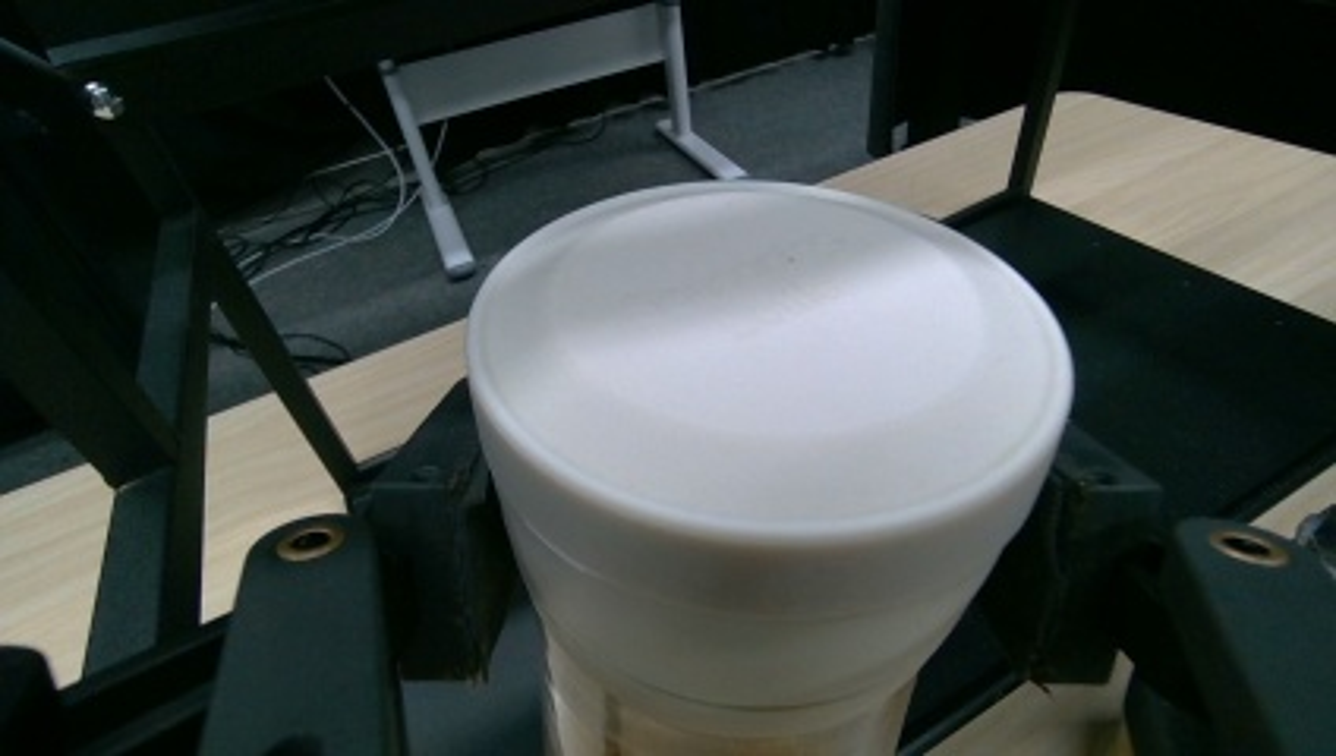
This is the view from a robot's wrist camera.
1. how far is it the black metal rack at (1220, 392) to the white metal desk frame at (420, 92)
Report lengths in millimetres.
Approximately 1755 mm.
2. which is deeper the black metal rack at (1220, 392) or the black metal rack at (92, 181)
Farther: the black metal rack at (92, 181)
